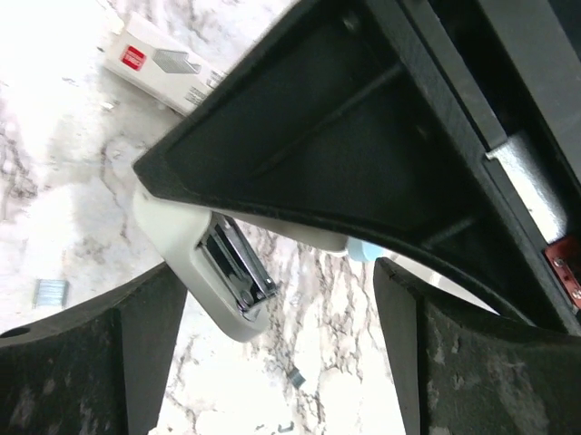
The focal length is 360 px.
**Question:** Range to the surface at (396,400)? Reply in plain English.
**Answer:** From the lens, the surface at (396,400) is about 357mm away.

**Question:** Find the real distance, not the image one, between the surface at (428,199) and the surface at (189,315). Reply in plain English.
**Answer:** Measured point to point, the surface at (428,199) and the surface at (189,315) are 176mm apart.

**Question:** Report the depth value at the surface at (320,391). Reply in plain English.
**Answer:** The camera's distance to the surface at (320,391) comes out to 295mm.

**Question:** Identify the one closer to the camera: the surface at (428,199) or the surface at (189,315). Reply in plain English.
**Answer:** Of the surface at (428,199) and the surface at (189,315), the shallower in depth is the surface at (428,199).

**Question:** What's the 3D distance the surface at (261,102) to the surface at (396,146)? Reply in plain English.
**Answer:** A straight line from the surface at (261,102) to the surface at (396,146) would be 34mm long.

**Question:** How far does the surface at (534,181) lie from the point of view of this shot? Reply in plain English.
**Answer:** The camera is separated from the surface at (534,181) by 78mm.

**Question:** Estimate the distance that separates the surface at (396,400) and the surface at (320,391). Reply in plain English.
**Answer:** The surface at (396,400) and the surface at (320,391) are 109mm apart.

